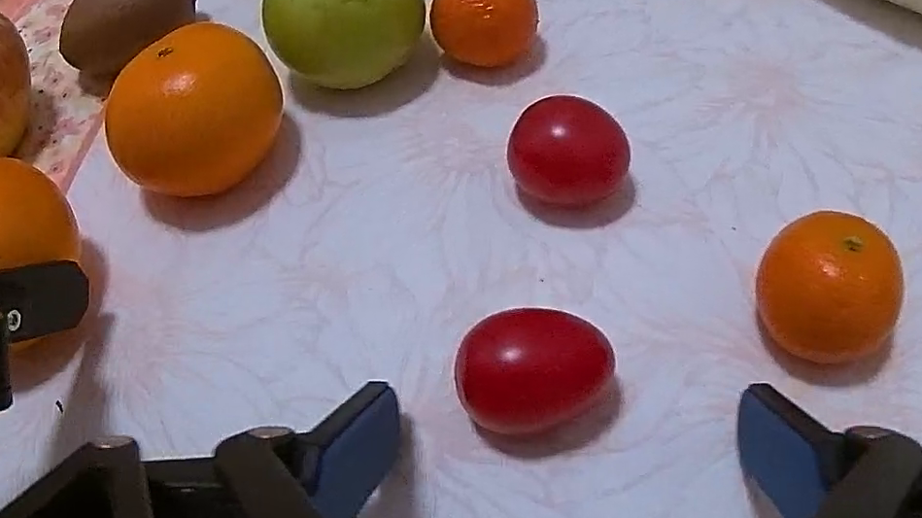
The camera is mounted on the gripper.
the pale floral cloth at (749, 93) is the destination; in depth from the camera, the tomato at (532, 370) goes farther
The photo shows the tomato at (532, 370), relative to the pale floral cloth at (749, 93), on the left.
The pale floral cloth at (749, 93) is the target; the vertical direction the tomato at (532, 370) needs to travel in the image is up.
